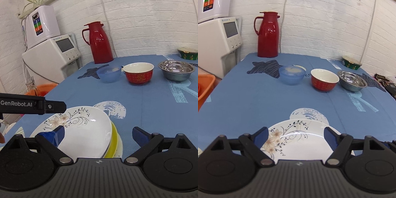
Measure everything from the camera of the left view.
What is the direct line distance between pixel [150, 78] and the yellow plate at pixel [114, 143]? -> about 26.5 centimeters
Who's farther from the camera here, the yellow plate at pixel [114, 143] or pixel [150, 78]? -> pixel [150, 78]
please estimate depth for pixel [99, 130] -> about 21.2 centimeters
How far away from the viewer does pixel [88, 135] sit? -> about 21.8 centimeters
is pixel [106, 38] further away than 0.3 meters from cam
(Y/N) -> Y
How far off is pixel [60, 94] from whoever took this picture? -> about 46.9 centimeters
